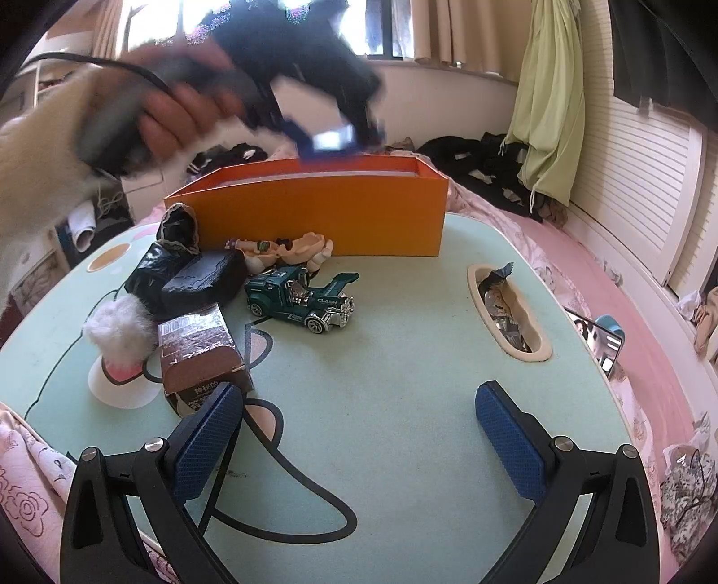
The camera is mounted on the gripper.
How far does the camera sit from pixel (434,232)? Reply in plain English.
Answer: Relative to the camera, pixel (434,232) sits at a depth of 21.6 cm.
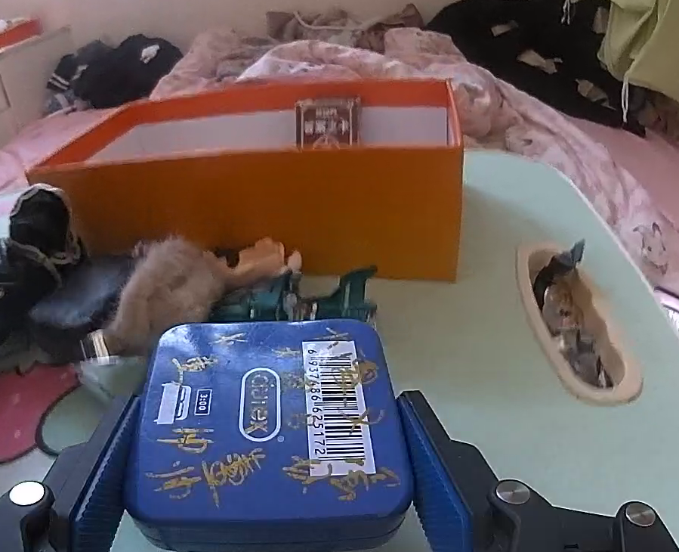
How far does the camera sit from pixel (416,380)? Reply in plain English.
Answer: Relative to the camera, pixel (416,380) sits at a depth of 18.6 cm.
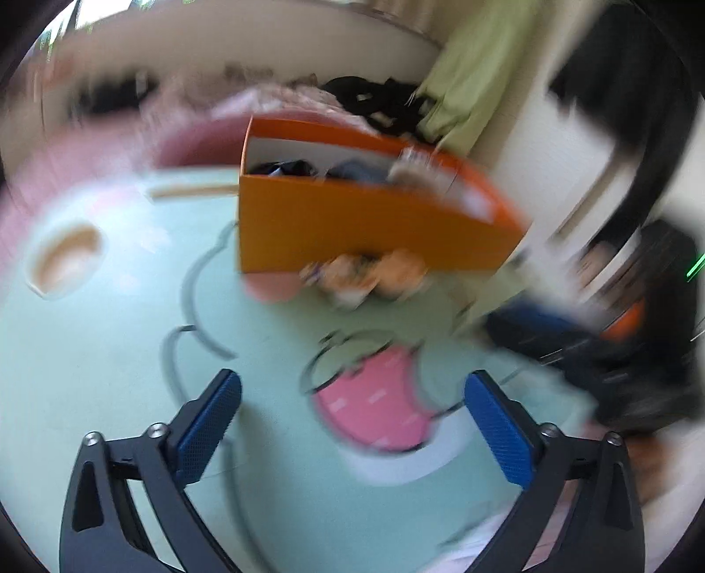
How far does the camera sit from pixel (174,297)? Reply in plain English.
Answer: Relative to the camera, pixel (174,297) sits at a depth of 14.1 cm.
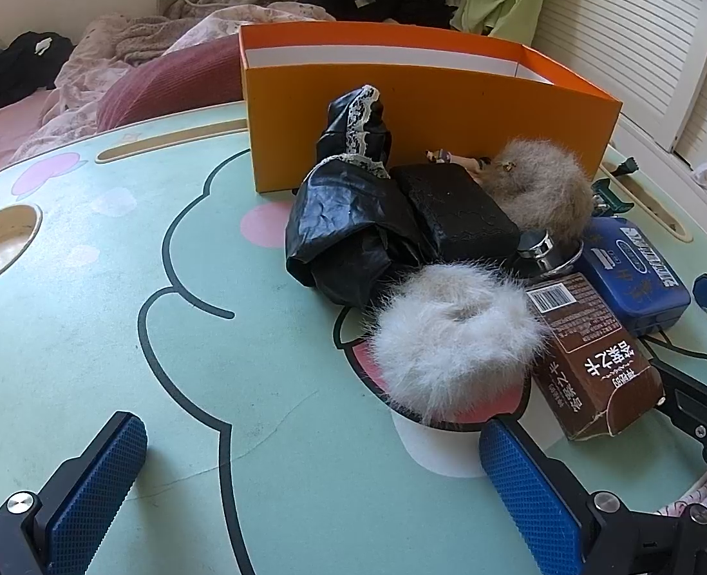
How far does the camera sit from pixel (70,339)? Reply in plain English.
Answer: Relative to the camera, pixel (70,339) sits at a depth of 12.2 cm.
